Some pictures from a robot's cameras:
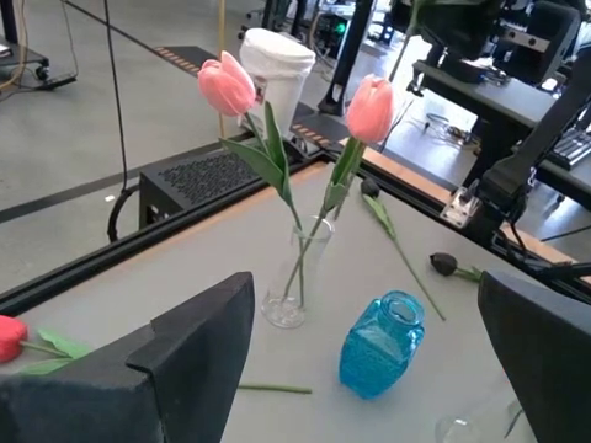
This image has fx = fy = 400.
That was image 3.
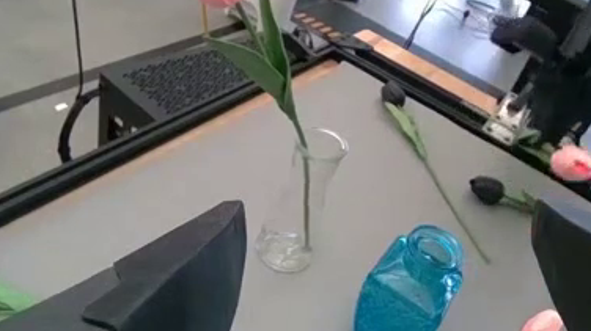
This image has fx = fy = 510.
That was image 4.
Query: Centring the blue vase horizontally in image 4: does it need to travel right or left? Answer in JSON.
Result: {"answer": "left"}
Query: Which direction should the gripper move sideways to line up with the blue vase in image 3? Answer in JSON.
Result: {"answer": "right"}
